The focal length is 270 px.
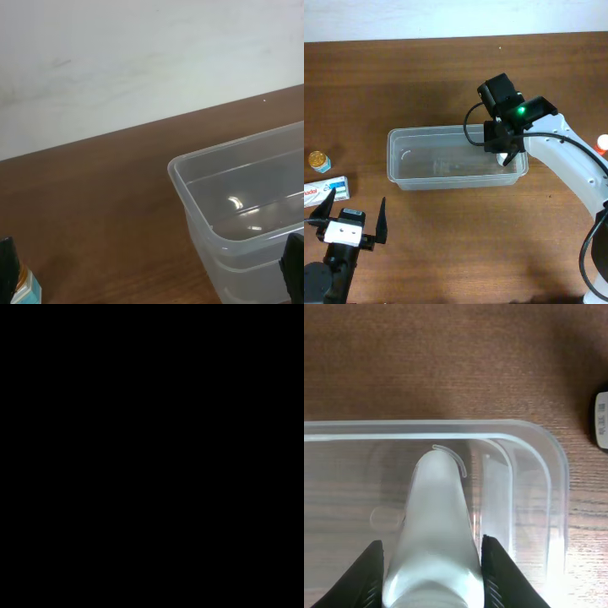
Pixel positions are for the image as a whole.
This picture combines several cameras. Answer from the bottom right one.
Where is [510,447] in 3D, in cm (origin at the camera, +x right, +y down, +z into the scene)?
(3.6, -0.5, 19.1)

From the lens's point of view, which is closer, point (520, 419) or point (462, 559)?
point (462, 559)

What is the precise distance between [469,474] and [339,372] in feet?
0.370

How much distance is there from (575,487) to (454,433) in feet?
0.310

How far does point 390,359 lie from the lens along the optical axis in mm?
178

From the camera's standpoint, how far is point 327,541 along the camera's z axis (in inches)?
7.39

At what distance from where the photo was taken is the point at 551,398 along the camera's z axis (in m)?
0.195

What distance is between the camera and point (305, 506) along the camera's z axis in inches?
7.18

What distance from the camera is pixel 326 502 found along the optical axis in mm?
184

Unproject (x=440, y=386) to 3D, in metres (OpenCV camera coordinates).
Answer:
(-0.011, -0.047, 0.184)

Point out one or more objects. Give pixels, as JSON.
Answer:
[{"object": "white bottle", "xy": [436, 516]}]

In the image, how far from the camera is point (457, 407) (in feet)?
0.615

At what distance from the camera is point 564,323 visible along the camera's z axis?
0.190 meters

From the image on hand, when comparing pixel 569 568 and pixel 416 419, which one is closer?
pixel 416 419

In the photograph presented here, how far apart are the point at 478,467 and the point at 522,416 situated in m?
0.046

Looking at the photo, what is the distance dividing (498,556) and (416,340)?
0.148 meters

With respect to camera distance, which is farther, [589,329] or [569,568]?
[569,568]

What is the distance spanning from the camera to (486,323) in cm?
18.3
